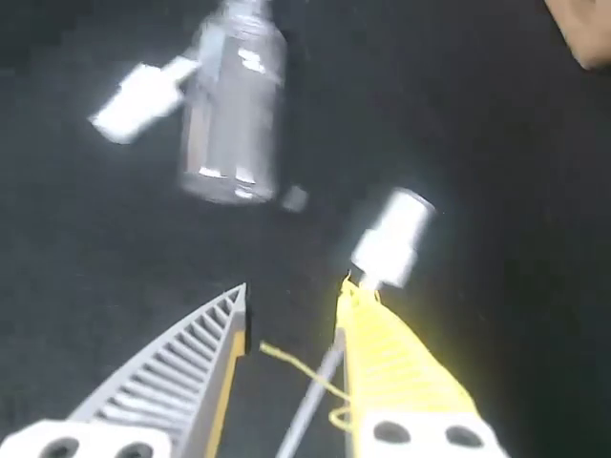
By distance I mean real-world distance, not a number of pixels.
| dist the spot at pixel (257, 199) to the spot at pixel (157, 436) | 6.9 inches |
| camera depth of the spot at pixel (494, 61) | 9.5 inches |
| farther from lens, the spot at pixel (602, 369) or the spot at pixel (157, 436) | the spot at pixel (602, 369) |
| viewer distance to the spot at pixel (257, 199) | 9.4 inches |
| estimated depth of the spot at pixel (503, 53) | 9.5 inches |
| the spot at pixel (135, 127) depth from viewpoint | 10.4 inches |
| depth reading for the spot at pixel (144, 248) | 9.5 inches |
